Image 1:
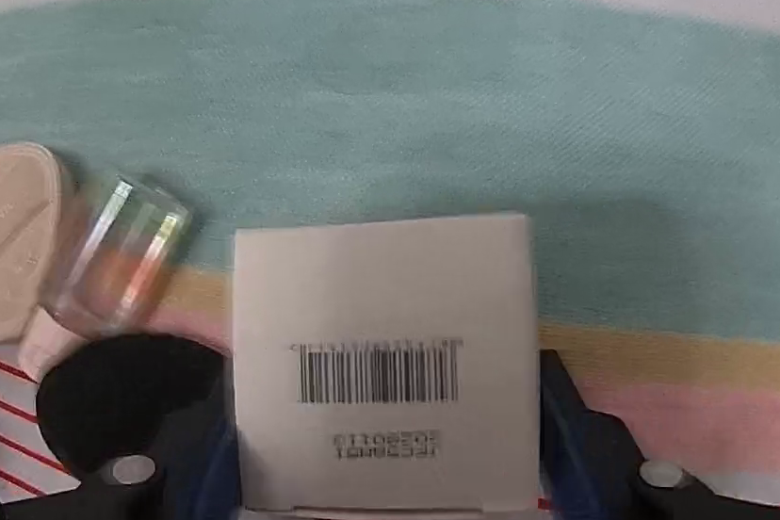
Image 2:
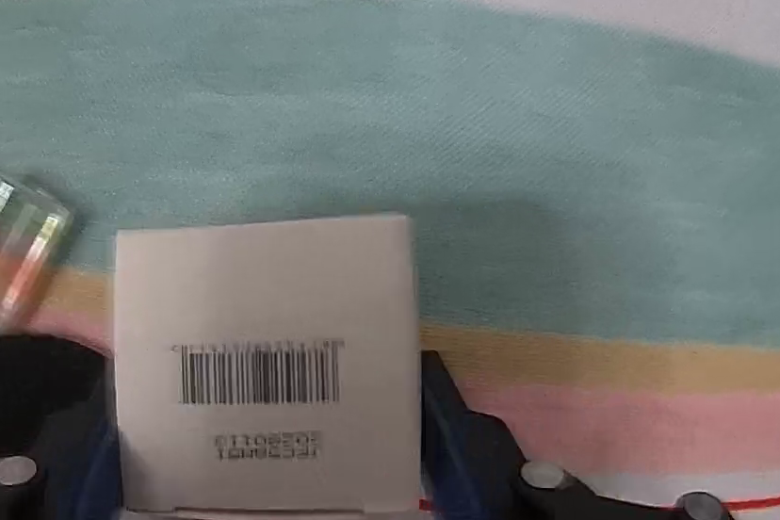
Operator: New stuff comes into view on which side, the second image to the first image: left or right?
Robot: left
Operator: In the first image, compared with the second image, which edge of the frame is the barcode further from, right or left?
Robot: left
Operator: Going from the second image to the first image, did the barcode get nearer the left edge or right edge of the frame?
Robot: right edge
